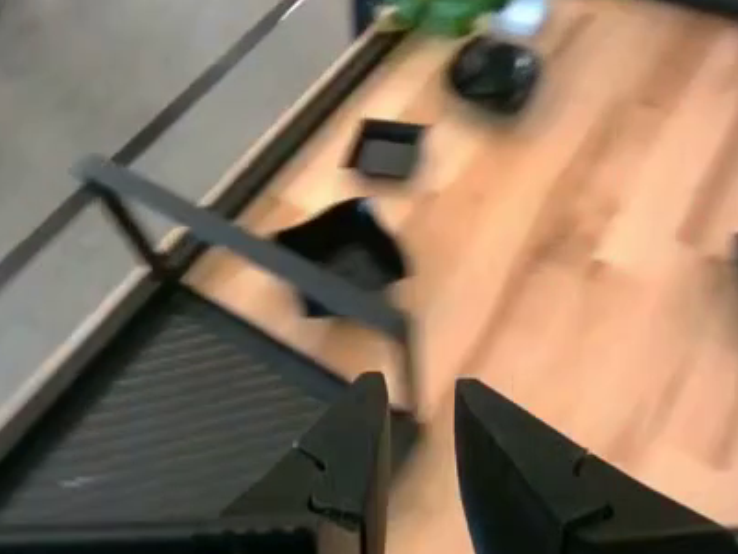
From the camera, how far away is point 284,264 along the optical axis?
0.951 ft

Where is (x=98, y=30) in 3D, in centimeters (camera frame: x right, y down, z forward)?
(-100.6, -91.7, 224.0)

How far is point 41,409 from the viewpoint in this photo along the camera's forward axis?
1.367 feet

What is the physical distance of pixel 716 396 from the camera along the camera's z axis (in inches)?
15.08

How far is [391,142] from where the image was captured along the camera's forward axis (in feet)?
1.75

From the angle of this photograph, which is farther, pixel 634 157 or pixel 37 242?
pixel 37 242

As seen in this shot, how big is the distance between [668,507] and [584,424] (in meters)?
0.35

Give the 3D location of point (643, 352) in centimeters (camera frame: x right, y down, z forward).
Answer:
(18.9, 5.2, 40.6)

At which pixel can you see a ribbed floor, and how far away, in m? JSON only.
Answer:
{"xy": [148, 424], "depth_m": 0.415}

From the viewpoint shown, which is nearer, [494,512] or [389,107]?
[494,512]

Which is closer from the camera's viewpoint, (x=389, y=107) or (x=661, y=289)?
(x=661, y=289)

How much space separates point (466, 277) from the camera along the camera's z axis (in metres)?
0.46

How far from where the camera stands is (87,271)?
1.61 meters

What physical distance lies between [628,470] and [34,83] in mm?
2339

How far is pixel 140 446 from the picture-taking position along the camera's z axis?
40.7 cm

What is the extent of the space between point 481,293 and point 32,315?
1.47 metres

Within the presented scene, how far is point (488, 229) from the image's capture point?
0.48 m

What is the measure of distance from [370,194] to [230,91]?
161.3 cm

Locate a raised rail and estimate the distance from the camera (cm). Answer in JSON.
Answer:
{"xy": [240, 238], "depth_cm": 30.2}
